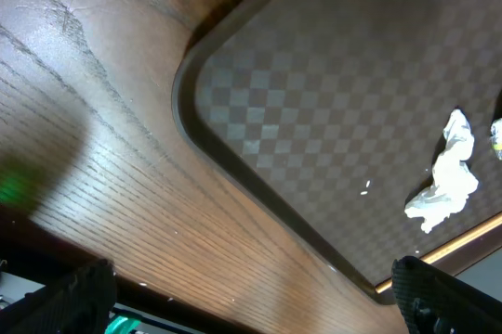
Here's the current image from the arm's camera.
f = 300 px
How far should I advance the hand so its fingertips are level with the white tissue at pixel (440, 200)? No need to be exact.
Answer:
That'd be 7 inches.
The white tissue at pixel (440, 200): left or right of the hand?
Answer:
Going by the photo, right.
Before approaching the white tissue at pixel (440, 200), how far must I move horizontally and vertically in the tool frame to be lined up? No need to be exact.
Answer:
Shift 7 inches to the right and 3 inches down.
